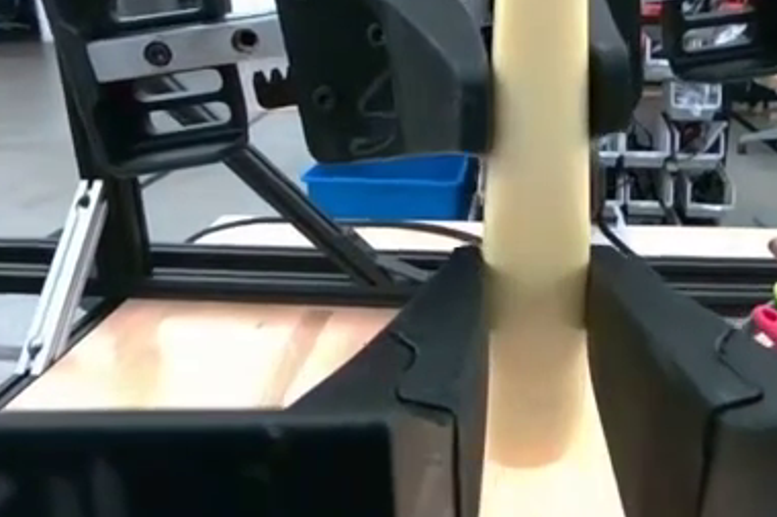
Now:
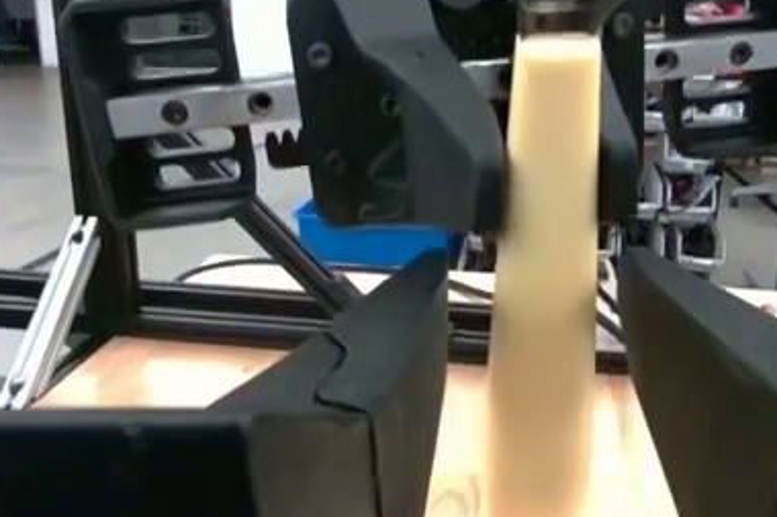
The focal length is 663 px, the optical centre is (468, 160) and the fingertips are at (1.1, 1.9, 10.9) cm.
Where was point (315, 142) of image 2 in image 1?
[303, 77]
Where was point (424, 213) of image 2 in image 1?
[412, 140]
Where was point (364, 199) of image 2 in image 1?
[356, 133]
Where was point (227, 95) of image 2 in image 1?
[211, 32]
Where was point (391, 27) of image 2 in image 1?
out of view
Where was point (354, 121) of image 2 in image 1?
[340, 52]
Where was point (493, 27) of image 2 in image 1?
out of view
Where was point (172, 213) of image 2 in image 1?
[163, 158]
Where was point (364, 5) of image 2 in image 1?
out of view
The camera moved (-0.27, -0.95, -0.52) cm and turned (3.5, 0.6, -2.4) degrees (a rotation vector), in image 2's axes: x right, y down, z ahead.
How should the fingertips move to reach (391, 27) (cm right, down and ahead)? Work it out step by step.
Match in image 1: out of view, so can't triangulate
Estimated depth: about 14.1 cm
Right of the camera = (x - centre x) * depth / focal length = (391 - 468) * 14.1 / 663 = -1.6 cm
Down from the camera = (y - centre y) * depth / focal length = (27 - 160) * 14.1 / 663 = -2.8 cm
Offset = (right, down, depth) - fingertips = (-1.6, -2.8, 14.1) - (1.1, 1.9, 10.9) = (-2.7, -4.7, 3.2) cm
Between the fingers? no
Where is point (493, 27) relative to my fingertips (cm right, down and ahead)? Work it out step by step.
Match in image 1: out of view, so can't triangulate
Estimated depth: about 17.1 cm
Right of the camera = (x - centre x) * depth / focal length = (493 - 468) * 17.1 / 663 = 0.6 cm
Down from the camera = (y - centre y) * depth / focal length = (27 - 160) * 17.1 / 663 = -3.4 cm
Offset = (right, down, depth) - fingertips = (0.6, -3.4, 17.1) - (1.1, 1.9, 10.9) = (-0.5, -5.3, 6.2) cm
Between the fingers? no
